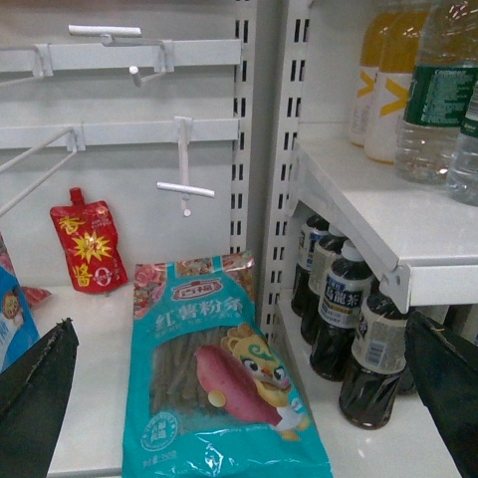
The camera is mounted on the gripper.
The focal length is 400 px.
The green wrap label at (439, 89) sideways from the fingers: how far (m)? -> right by 0.219 metres
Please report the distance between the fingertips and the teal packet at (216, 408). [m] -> 0.345 metres
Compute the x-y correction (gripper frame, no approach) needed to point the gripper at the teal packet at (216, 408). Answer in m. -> right by 0.009 metres, down by 0.284 metres
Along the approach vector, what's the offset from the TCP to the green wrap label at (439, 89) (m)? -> 0.325 metres
